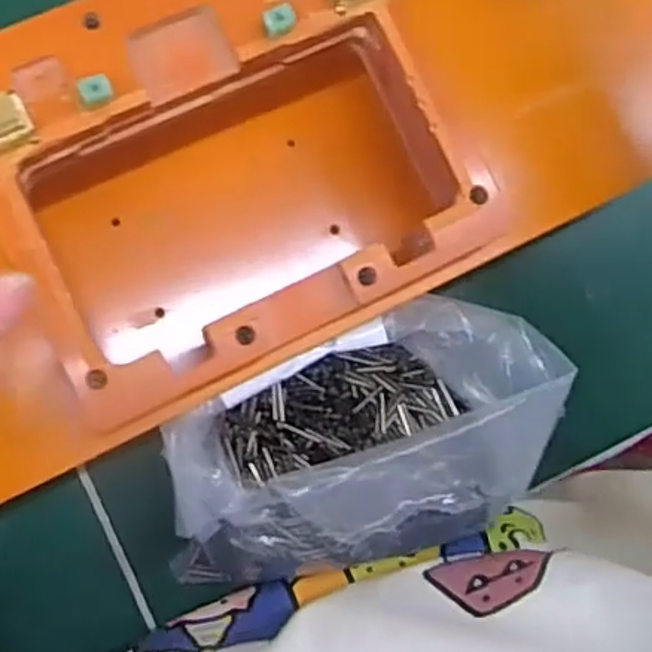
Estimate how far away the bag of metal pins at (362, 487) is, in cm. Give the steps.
Opposite edges: (170, 566), (576, 366)
True span ≈ 21.9 cm
Apparent span = √((576 − 170)² + (566 − 366)²) = 453 px
Focal length ≈ 840 px
Depth = focal length × true span ÷ apparent span = 840 × 21.9 ÷ 453 = 40.6 cm
